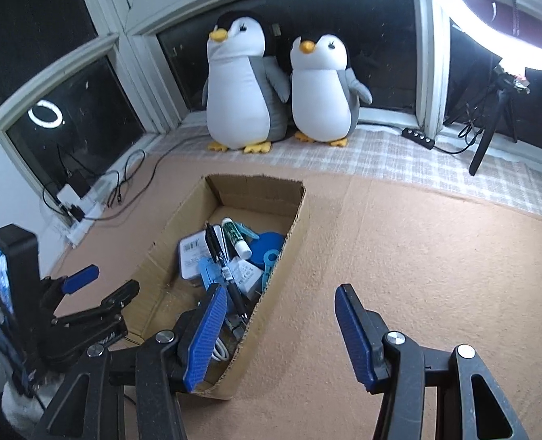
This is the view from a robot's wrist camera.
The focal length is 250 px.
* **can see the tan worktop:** Yes
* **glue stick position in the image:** x=236, y=237
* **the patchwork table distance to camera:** Not in this picture
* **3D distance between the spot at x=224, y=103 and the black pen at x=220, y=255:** 313 millimetres
